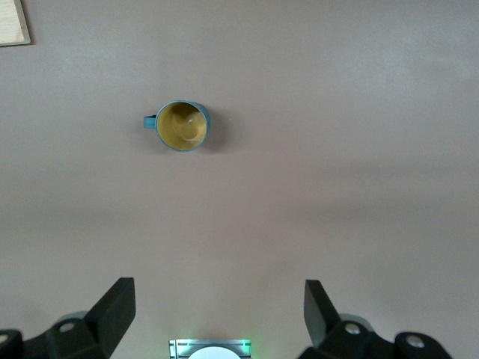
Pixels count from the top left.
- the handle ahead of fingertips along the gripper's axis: 319 mm.
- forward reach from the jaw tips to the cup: 402 mm.
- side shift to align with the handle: Left: 136 mm.
